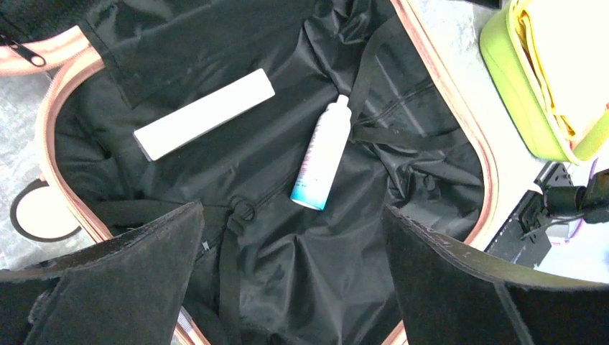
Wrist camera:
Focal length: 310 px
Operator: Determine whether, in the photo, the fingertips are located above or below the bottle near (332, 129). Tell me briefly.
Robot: The fingertips appear below the bottle near (332, 129) in the photo.
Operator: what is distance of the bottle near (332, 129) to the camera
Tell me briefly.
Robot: It's roughly 40.5cm from the lens.
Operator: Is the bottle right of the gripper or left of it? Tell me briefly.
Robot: Confirmed: right.
